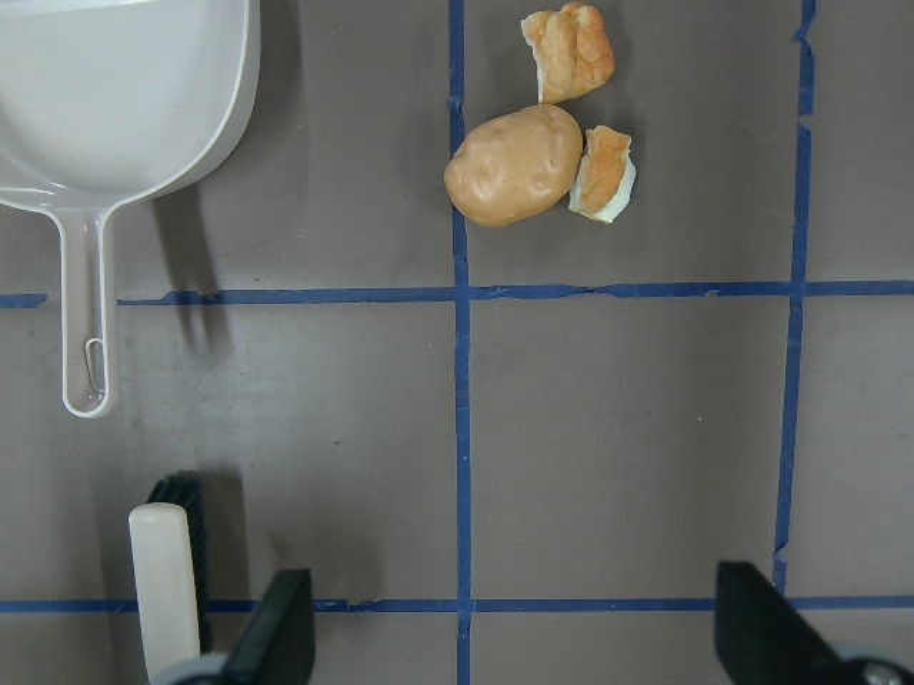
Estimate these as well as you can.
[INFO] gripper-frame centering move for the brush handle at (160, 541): 214 mm to the left; 108 mm down.
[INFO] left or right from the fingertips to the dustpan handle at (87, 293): Left.
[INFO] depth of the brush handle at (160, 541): 447 mm.
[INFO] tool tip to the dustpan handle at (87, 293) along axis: 251 mm.
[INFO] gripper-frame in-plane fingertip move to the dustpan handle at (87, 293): 239 mm to the left; 60 mm up.
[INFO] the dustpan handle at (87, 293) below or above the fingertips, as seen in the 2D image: Above.
